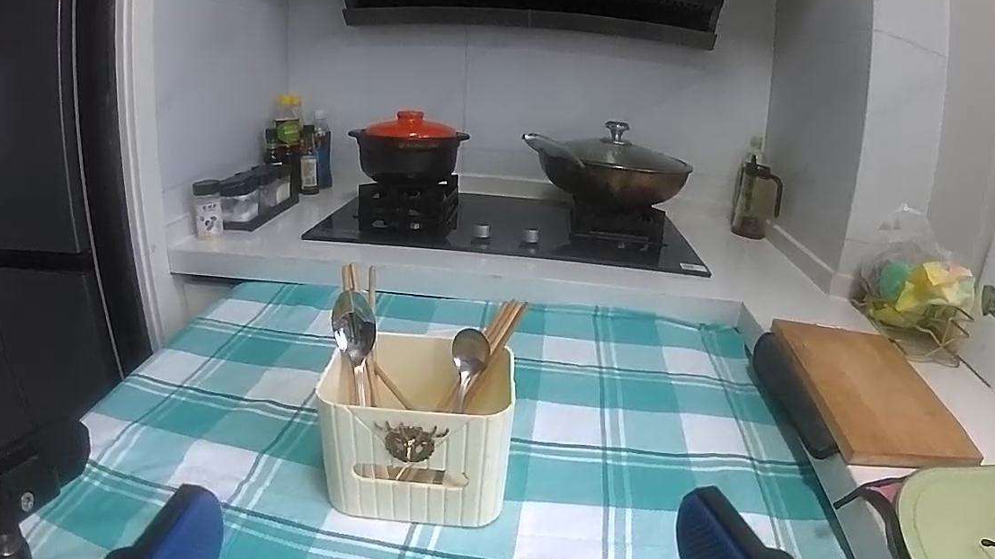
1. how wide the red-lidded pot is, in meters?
0.196 metres.
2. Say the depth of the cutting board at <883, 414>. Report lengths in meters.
0.465 metres.
